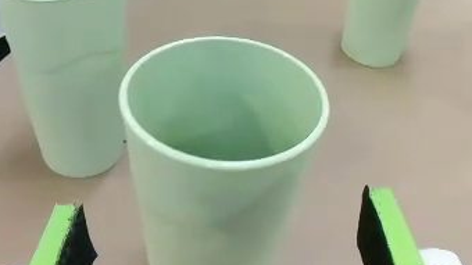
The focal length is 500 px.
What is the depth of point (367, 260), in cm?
12.0
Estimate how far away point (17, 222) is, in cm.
33.7
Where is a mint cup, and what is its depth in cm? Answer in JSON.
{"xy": [225, 115], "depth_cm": 25.6}
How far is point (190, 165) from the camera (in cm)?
17.2
